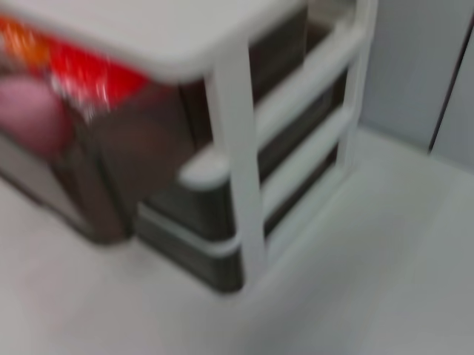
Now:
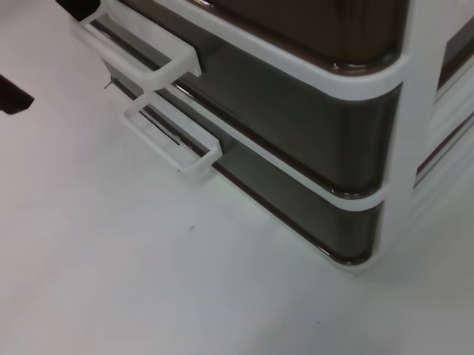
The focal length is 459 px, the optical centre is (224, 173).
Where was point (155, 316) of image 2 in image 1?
out of view
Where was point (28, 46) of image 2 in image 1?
out of view
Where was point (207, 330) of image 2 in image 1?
out of view
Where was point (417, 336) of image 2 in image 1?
out of view
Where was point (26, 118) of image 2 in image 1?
out of view
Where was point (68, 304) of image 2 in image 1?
out of view
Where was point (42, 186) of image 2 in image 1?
out of view
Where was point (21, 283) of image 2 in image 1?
out of view
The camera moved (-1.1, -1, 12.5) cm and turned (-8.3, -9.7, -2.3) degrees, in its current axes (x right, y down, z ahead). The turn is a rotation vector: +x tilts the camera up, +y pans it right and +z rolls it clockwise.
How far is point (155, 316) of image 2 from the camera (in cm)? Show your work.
Match in image 1: out of view, so can't triangulate
Depth ≈ 34.9 cm
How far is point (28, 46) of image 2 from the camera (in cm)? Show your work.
Match in image 1: out of view, so can't triangulate
Depth ≈ 51.3 cm
